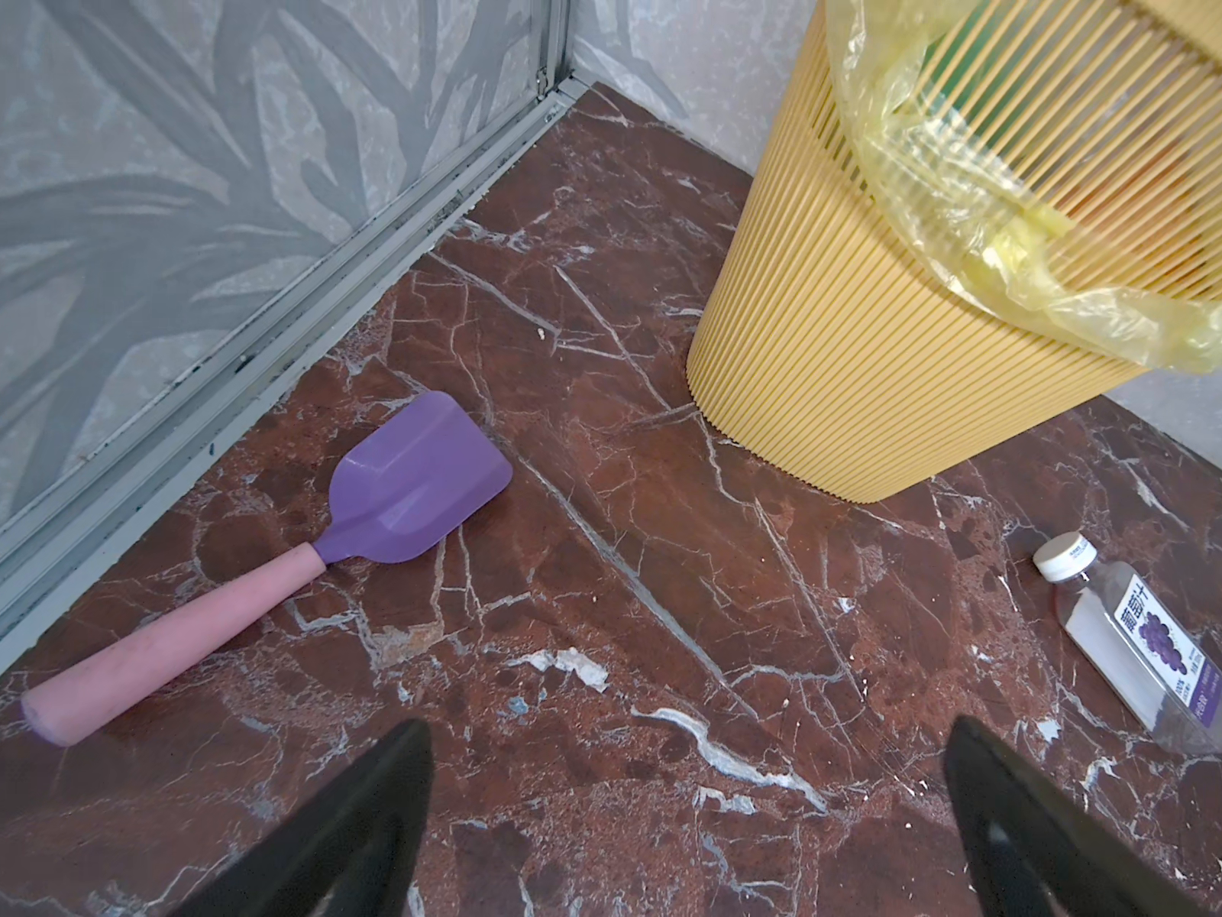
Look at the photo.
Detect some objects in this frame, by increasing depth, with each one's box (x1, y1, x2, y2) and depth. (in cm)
1. yellow trash can: [688, 5, 1143, 502], 26.7 cm
2. purple toy shovel: [22, 391, 512, 747], 28.1 cm

